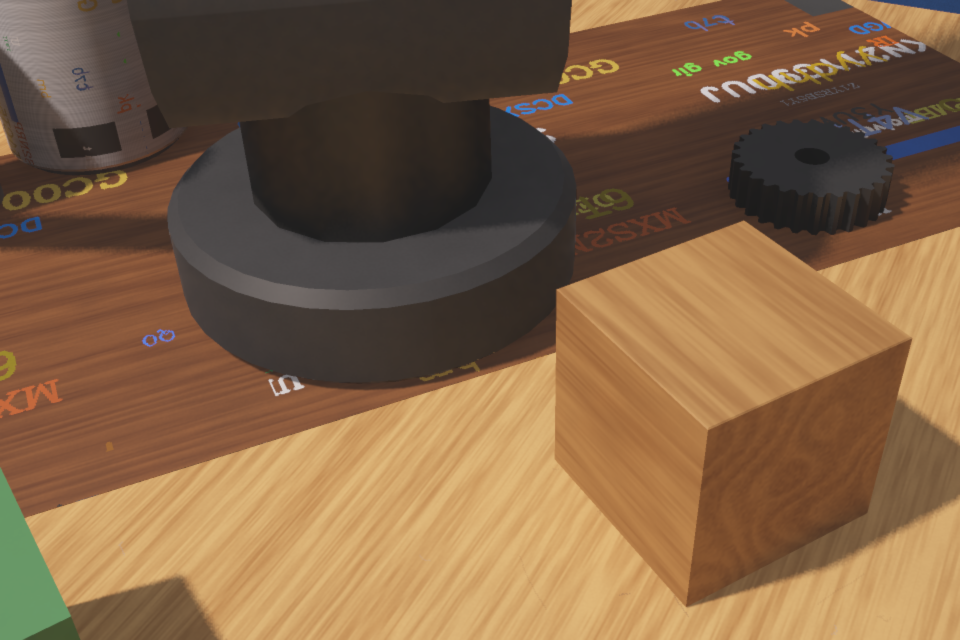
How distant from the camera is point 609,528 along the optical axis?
29.1 centimetres

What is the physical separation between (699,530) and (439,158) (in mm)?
136

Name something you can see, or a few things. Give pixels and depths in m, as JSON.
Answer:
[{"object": "gear", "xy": [810, 176], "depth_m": 0.397}]

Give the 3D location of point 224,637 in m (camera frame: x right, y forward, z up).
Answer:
(-0.061, 0.268, -0.076)

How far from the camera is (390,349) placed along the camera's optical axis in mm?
327

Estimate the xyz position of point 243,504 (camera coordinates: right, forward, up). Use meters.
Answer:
(-0.064, 0.302, -0.050)

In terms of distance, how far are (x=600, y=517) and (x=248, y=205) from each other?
0.494 ft

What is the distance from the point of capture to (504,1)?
0.29 m

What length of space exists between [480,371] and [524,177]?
0.221ft

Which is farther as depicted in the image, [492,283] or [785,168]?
[785,168]

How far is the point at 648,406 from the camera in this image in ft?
0.83

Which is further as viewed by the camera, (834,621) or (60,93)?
(60,93)

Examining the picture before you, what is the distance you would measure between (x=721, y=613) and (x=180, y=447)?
0.16m

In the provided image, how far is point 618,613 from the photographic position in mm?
270

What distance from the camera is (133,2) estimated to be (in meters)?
0.27

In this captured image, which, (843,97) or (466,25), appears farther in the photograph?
(843,97)

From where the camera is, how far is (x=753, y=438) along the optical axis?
0.805 feet

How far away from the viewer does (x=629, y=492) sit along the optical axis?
277 mm
